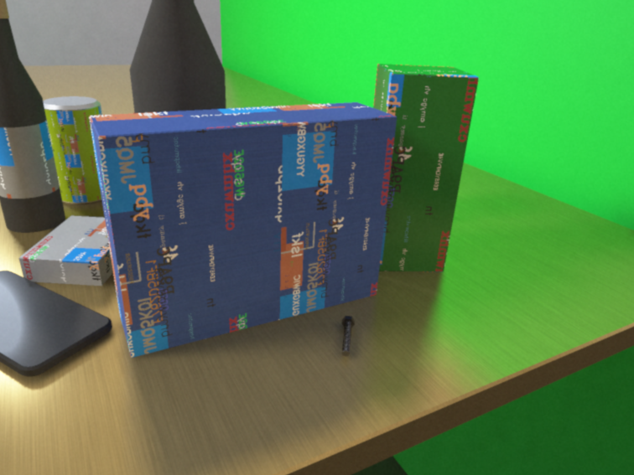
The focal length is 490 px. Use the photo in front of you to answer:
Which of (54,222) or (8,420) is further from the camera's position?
(54,222)

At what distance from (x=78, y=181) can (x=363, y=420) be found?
18.17 inches

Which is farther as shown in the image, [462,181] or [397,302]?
[462,181]

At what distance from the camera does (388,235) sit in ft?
1.559

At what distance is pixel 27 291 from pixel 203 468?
0.244m

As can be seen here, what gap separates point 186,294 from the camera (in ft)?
1.176

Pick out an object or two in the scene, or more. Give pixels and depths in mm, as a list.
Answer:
- phone (34, 324): 377 mm
- can (74, 147): 575 mm
- box (423, 160): 444 mm
- bolt (347, 333): 386 mm

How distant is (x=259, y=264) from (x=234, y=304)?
3.8 centimetres

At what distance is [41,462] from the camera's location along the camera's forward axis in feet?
0.909

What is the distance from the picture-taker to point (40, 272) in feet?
1.444

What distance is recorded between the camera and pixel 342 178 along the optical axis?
38.1cm

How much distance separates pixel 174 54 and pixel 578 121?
57.4cm

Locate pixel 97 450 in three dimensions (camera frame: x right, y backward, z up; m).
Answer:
(-0.128, -0.286, -0.125)

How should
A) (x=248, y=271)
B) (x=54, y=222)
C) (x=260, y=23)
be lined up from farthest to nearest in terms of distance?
(x=260, y=23) → (x=54, y=222) → (x=248, y=271)

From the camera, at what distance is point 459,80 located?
415mm

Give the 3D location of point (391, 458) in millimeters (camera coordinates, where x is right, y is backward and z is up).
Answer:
(197, -1297, -588)

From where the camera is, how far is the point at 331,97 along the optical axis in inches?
49.92

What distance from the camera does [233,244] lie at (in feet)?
1.179
